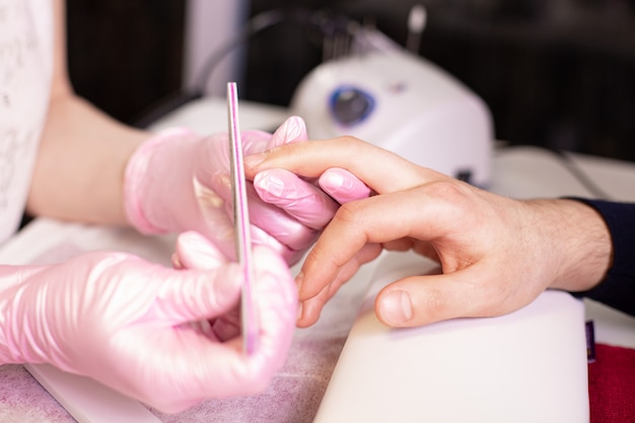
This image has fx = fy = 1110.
Please estimate the real-world length of the nail file at (241, 218), taking its longest visible dimension. I need it in centimeters.
14.6cm.

I'd like the distance from the camera to the white manicure machine. I need it in centimeters.
97.3cm.

For the pink latex glove at (204, 192) and the nail file at (241, 218), whose distance to the camera is larger?
The pink latex glove.

